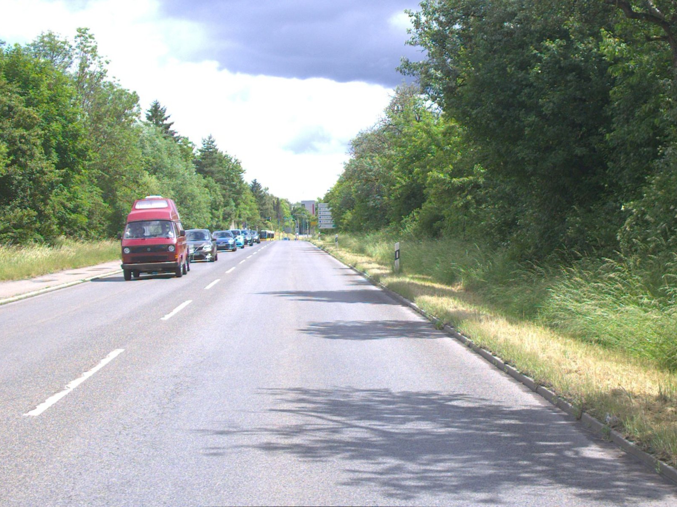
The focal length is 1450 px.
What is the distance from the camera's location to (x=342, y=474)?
8879 mm

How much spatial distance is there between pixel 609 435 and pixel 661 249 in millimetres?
12802

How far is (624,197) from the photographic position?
29.1m

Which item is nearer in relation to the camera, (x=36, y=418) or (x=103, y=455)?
(x=103, y=455)

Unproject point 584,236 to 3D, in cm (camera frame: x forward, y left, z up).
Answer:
(2989, -506, 35)

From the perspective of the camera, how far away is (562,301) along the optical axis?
76.1 feet

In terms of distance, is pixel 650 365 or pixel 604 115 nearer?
pixel 650 365

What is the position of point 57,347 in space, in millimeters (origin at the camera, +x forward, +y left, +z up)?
(18417, 3581, -1188)

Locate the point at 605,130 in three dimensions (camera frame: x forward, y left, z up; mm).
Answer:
(29117, -5350, 2446)

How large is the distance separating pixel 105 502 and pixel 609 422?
4.45 m

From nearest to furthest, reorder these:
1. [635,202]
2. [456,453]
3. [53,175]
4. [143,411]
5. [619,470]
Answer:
[619,470] → [456,453] → [143,411] → [635,202] → [53,175]

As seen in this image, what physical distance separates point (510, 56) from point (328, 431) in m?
22.1

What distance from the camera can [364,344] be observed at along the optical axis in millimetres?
18727

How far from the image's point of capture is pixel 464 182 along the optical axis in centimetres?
4396

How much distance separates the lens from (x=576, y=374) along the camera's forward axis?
1326 cm

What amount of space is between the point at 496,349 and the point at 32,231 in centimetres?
4788

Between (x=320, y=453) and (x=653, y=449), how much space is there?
2185mm

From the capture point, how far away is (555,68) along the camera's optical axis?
28696mm

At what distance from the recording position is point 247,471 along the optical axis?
8.95 meters

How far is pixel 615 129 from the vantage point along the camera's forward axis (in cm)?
2730

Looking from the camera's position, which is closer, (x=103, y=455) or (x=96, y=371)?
(x=103, y=455)

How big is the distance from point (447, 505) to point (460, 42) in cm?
2598

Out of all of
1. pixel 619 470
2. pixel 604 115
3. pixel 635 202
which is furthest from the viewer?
pixel 604 115
